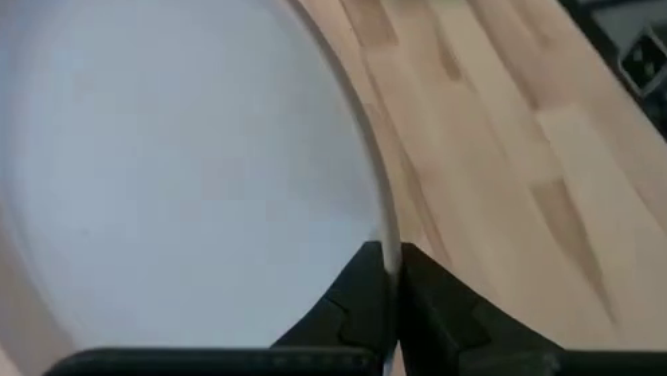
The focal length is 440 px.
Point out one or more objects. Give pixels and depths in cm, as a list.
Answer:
- off-white plate (152, 172): 14.9 cm

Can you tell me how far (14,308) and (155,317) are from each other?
59 mm

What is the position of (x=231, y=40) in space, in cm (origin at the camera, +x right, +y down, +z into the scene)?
(-2.8, -4.0, 11.9)

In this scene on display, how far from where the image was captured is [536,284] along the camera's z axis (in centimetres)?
31.0

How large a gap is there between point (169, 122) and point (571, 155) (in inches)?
13.28

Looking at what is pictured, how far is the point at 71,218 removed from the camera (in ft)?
0.55

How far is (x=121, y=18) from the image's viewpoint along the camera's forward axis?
0.442 feet

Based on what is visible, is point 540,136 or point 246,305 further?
point 540,136

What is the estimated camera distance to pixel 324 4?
0.48m

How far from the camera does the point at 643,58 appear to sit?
14.25 inches

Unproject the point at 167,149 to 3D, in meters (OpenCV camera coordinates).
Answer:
(-0.054, -0.012, 0.144)

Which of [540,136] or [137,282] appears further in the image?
[540,136]

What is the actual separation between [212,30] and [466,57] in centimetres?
35.9

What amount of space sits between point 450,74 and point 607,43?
0.539 ft

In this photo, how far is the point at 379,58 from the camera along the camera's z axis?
436 mm

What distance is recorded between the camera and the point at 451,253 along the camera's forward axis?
0.33 m

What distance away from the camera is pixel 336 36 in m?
0.46
